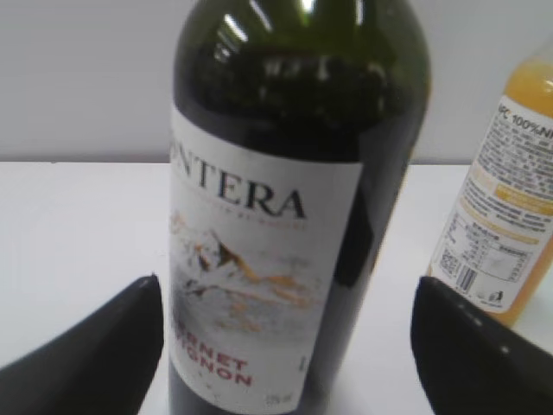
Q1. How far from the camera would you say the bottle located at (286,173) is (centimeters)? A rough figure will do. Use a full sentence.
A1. The distance between the lens and the bottle located at (286,173) is 8 centimetres.

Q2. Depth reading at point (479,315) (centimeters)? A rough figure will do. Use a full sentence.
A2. Looking through the camera, point (479,315) is about 9 centimetres away.

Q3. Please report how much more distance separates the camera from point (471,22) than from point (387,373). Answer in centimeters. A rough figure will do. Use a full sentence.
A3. Point (471,22) sits deeper in the scene than point (387,373), by 15 centimetres.

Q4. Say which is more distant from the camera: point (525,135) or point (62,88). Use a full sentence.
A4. Of point (525,135) and point (62,88), the more remote from the camera is point (62,88).

